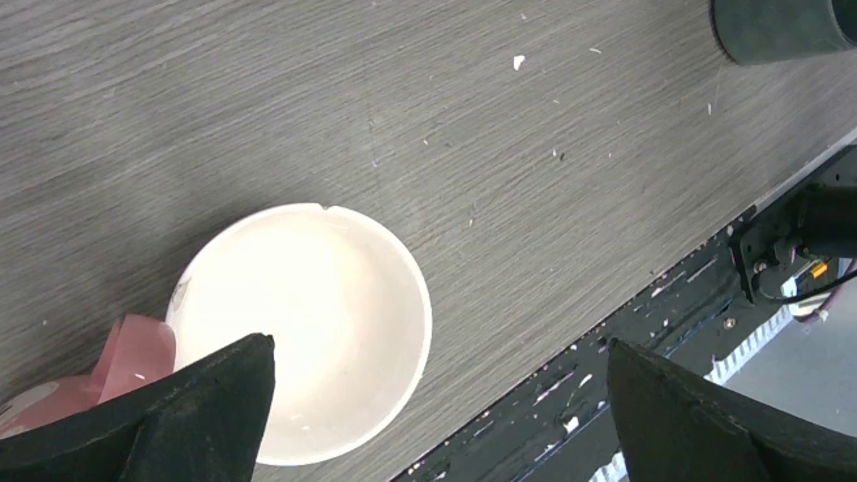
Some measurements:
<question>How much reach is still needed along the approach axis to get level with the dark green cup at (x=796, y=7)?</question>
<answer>29.2 centimetres.</answer>
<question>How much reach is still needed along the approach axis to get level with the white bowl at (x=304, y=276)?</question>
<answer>10.3 centimetres.</answer>
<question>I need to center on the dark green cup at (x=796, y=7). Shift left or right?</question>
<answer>Right.</answer>
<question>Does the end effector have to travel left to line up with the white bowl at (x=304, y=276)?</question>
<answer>Yep.</answer>
